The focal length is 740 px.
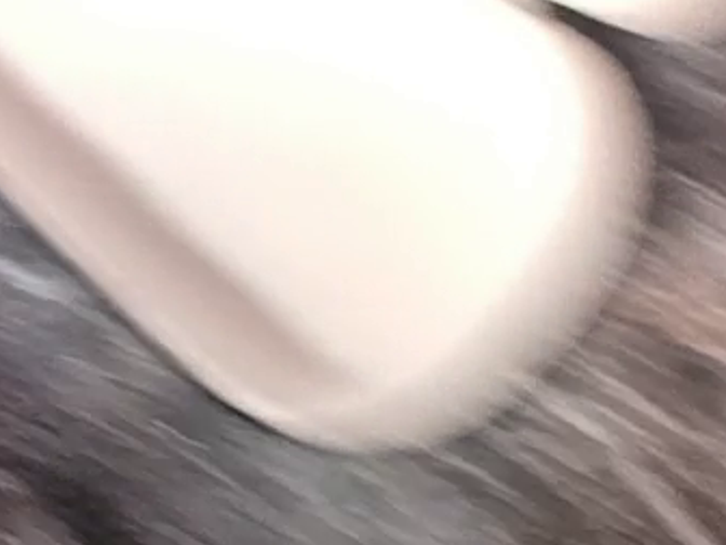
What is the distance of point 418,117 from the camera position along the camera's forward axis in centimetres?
9.2

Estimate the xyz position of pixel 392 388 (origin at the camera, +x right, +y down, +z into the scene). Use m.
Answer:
(0.004, 0.014, 0.089)

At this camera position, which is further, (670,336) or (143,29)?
(143,29)

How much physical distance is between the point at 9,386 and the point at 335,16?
0.267ft

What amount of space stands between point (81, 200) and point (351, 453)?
0.05 meters

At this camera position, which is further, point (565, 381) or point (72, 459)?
point (72, 459)

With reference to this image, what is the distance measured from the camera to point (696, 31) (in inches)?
3.56

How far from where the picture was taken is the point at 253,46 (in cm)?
10.2

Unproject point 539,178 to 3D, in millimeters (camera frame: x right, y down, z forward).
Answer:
(21, -11, 87)

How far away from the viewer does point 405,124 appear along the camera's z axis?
93mm

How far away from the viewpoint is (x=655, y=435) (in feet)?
0.28

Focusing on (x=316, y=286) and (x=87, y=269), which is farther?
(x=87, y=269)

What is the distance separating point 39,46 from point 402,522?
0.313 feet

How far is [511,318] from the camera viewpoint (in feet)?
0.29

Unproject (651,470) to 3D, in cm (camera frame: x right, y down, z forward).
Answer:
(3.7, 2.5, 8.6)

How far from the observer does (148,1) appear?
109mm

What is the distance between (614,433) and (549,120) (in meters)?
0.04

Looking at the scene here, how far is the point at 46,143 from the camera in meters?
0.11

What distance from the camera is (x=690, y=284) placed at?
8.8 cm
